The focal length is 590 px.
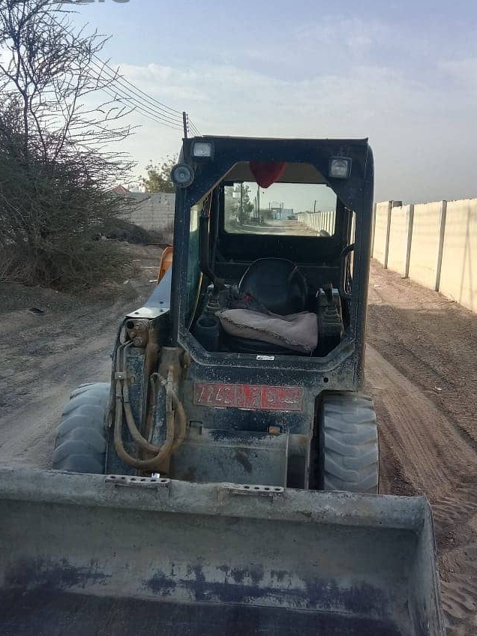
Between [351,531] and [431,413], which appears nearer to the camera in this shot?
[351,531]

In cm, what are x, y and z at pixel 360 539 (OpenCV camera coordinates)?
(55, 100, 262)

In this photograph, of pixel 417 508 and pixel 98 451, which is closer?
pixel 417 508

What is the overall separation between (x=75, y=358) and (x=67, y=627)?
22.3 feet

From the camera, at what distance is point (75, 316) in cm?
1248

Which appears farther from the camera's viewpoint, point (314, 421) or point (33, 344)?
point (33, 344)

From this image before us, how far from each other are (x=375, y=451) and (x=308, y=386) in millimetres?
542

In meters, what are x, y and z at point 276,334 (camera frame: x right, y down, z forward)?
(0.24, 0.10, 3.74)

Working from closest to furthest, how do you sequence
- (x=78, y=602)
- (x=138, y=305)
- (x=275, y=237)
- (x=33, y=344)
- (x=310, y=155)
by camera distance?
(x=78, y=602) < (x=310, y=155) < (x=275, y=237) < (x=33, y=344) < (x=138, y=305)

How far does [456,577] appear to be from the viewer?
352 centimetres

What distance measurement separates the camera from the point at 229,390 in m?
3.57

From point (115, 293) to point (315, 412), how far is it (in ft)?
40.1

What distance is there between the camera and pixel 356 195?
11.2 ft

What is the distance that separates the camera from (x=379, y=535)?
2.61 metres

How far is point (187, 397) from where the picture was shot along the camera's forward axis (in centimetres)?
361

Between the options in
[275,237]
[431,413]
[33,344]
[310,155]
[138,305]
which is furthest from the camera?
[138,305]

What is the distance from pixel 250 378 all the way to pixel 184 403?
0.44m

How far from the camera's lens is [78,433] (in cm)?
367

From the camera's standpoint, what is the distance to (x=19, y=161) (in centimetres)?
1327

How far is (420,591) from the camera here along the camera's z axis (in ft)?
7.90

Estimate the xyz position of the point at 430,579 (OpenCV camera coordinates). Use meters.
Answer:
(0.77, 1.04, 2.31)

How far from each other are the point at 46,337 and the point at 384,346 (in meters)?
5.90

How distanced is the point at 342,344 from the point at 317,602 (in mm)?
1506
